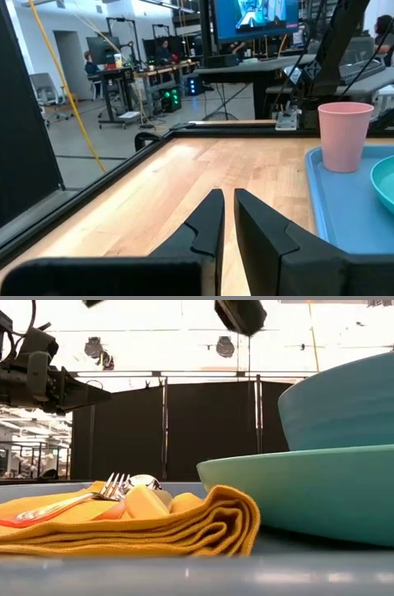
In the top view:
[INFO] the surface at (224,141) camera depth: 69.6 centimetres
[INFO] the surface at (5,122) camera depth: 210.5 centimetres
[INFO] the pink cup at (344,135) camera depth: 42.6 centimetres
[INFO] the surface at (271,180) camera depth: 46.5 centimetres
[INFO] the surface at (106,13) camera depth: 516.2 centimetres
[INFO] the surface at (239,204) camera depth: 9.2 centimetres
